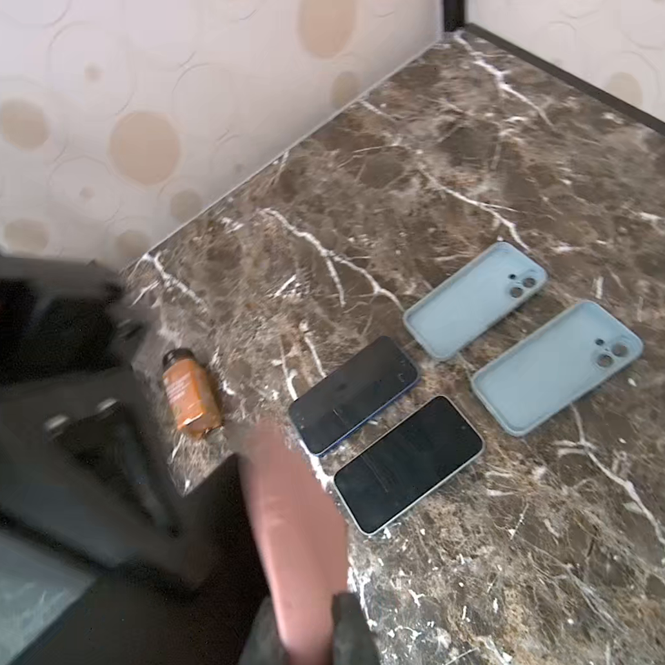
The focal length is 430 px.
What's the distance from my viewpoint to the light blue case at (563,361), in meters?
That's 0.438 meters.
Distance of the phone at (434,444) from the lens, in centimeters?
Somewhere near 43.7 centimeters.
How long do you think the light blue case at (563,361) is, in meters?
It measures roughly 0.155 meters.
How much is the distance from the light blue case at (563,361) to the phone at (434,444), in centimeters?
Somewhere around 15.3 centimeters.
